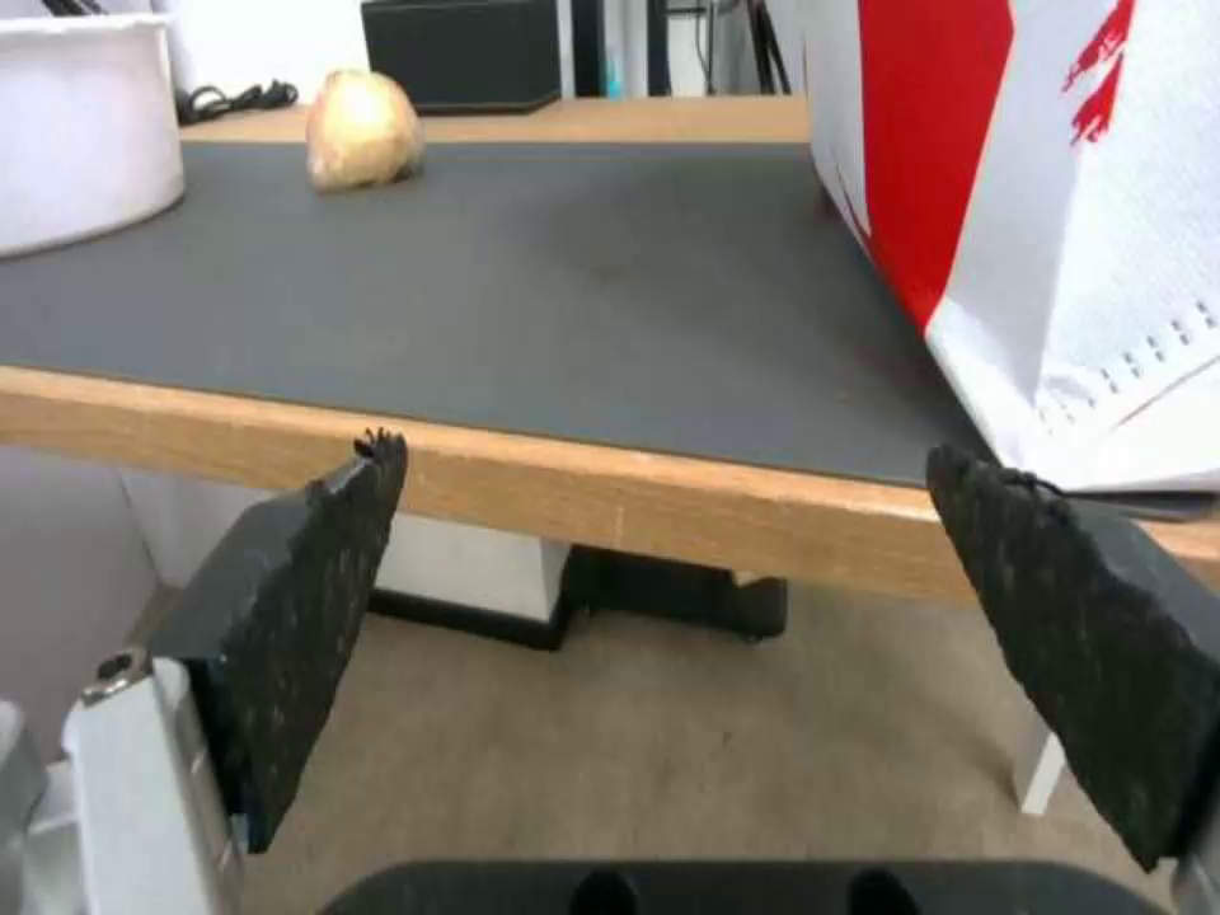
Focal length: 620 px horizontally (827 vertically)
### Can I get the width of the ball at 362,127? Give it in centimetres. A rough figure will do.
8 cm

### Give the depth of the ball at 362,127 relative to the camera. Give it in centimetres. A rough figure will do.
45 cm

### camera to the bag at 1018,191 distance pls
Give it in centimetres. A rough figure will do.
16 cm

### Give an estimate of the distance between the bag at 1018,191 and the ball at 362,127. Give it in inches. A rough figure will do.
17 in

